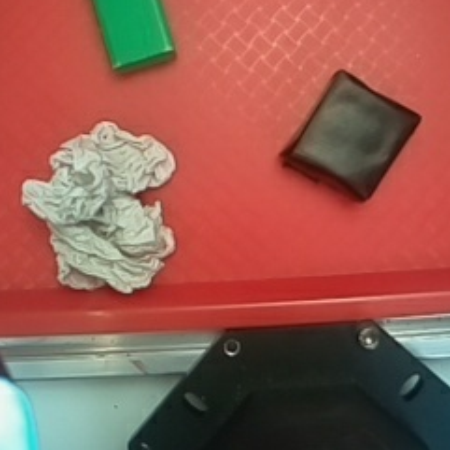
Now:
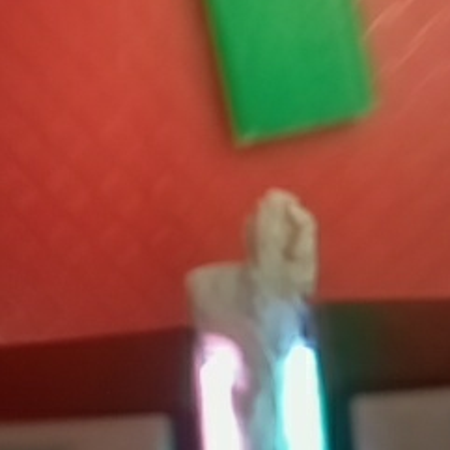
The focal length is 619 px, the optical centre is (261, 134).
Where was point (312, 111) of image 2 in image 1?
[146, 54]
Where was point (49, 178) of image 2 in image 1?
[29, 103]
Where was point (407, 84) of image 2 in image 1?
[198, 44]
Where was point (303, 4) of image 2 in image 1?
[138, 7]
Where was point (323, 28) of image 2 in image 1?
[148, 17]
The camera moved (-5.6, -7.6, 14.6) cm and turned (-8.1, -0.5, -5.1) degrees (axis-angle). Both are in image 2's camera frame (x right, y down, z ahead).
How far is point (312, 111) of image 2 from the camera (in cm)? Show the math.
Match in image 1: (146, 54)
Lens distortion: small
Corrected for the turn = (146, 54) rotated by (8.1, 0.5, 5.1) degrees = (160, -47)
Shift in y = -47 − 111 = -158 px
Pixels from centre = -47 − 134 = -181 px
Depth = (focal length × move down − pixels from centre × move ahead) / shift = (619 × (-7.6) − (-181) × 14.6) / (-158) = (-4704.4 − (-2642.6)) / (-158) = -2061.8 / (-158) = 13.0 cm
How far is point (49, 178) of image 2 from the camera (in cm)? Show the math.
Match in image 1: (29, 103)
Lens distortion: small
Corrected for the turn = (29, 103) rotated by (8.1, 0.5, 5.1) degrees = (38, -6)
Shift in y = -6 − 178 = -184 px
Pixels from centre = -6 − 134 = -140 px
Depth = (focal length × move down − pixels from centre × move ahead) / shift = (619 × (-7.6) − (-140) × 14.6) / (-184) = (-4704.4 − (-2044)) / (-184) = -2660.4 / (-184) = 14.5 cm
